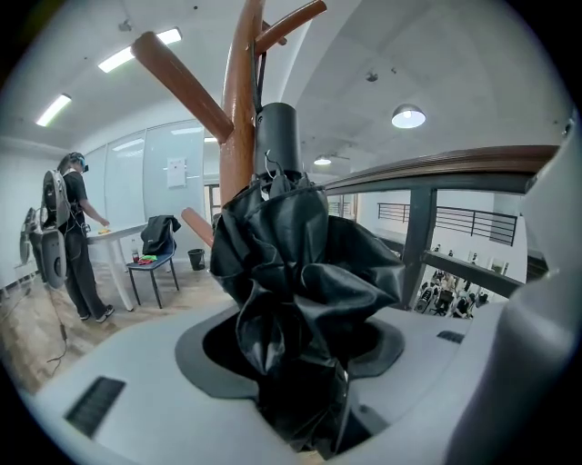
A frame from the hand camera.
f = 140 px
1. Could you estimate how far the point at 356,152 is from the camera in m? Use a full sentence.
The distance from the camera to the point at 356,152 is 4.49 m.
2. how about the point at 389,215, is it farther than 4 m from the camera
yes
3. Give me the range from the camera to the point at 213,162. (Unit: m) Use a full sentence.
The point at 213,162 is at a depth of 4.08 m.
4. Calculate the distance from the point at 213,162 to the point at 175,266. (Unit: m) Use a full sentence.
From the point at 213,162 to the point at 175,266 it is 3.80 m.
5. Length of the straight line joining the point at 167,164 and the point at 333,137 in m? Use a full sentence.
The point at 167,164 and the point at 333,137 are 4.75 m apart.
